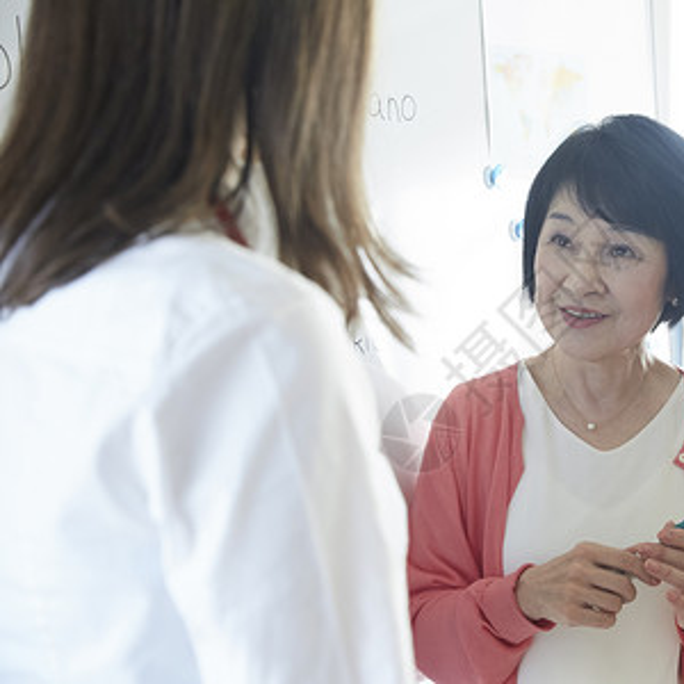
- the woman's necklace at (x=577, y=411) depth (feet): 4.5
